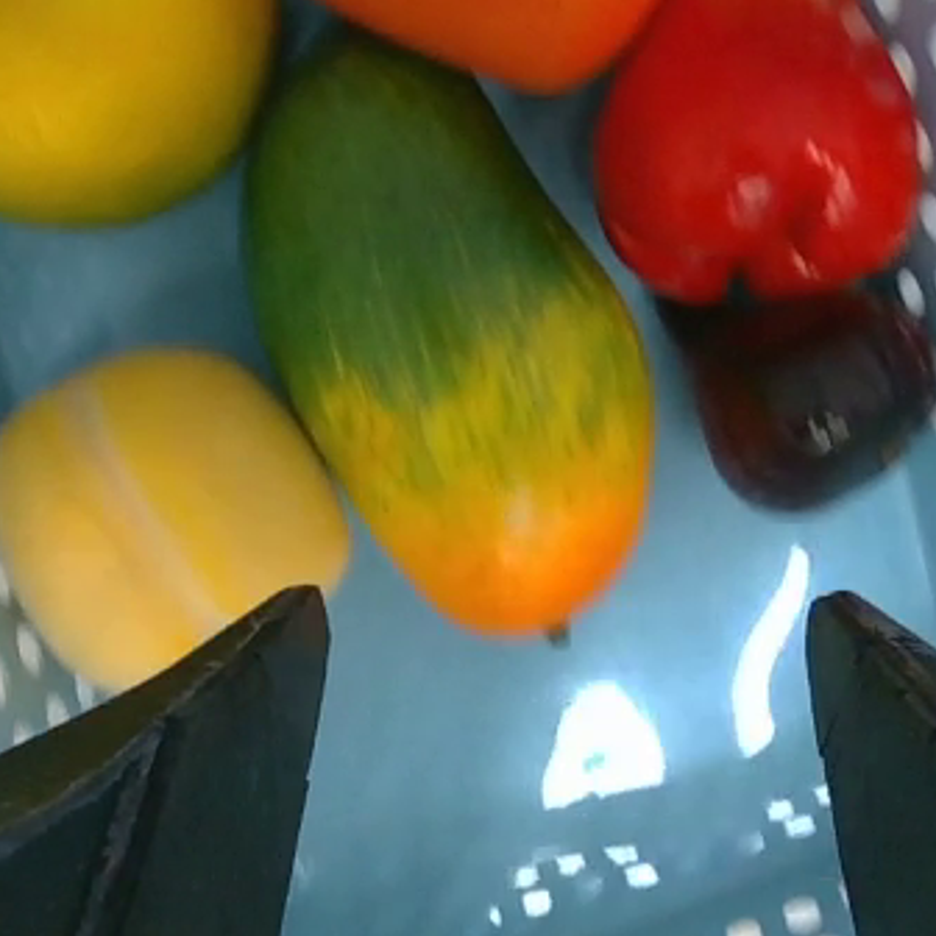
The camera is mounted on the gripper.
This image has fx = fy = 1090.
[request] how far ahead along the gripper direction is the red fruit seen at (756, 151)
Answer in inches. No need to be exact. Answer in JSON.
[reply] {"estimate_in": 4}
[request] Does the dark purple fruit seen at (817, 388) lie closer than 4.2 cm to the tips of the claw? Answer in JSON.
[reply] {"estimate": false}
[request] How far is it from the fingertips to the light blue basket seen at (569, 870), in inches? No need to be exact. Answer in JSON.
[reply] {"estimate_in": 6}
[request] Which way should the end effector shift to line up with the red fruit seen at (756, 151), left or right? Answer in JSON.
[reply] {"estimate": "right"}
